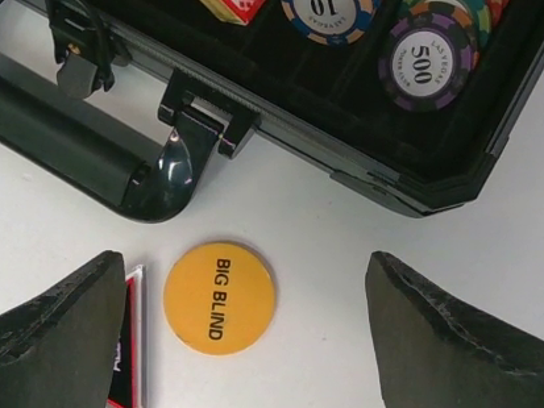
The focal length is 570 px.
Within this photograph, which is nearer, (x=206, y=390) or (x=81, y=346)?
(x=81, y=346)

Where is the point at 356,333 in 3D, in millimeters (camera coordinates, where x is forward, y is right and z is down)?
(245, 36, 55)

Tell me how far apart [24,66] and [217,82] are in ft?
0.369

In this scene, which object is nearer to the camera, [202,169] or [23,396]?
[23,396]

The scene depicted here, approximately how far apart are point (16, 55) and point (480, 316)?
0.241 m

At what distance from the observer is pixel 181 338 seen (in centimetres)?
24.3

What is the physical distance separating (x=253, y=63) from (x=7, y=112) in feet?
0.357

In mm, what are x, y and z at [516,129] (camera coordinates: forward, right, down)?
(255, 109, -33)

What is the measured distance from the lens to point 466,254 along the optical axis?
0.816 feet

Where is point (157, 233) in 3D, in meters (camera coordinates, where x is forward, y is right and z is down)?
(0.251, -0.051, 0.013)

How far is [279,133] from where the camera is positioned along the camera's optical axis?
8.79 inches

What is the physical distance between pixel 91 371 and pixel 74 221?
0.489ft

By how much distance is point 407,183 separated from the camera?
20.1cm

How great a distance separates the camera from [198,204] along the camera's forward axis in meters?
0.252

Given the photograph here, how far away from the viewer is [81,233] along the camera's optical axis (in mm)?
251

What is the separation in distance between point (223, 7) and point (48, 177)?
110mm

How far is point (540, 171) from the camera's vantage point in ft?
0.829

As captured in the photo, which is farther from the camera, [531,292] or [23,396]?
[531,292]

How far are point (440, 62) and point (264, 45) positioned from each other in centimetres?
7.3

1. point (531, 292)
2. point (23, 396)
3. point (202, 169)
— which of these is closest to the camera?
point (23, 396)

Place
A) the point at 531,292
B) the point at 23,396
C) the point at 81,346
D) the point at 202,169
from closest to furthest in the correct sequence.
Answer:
the point at 23,396 → the point at 81,346 → the point at 202,169 → the point at 531,292

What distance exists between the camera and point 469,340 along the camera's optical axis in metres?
0.090

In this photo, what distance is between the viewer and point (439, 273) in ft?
0.813
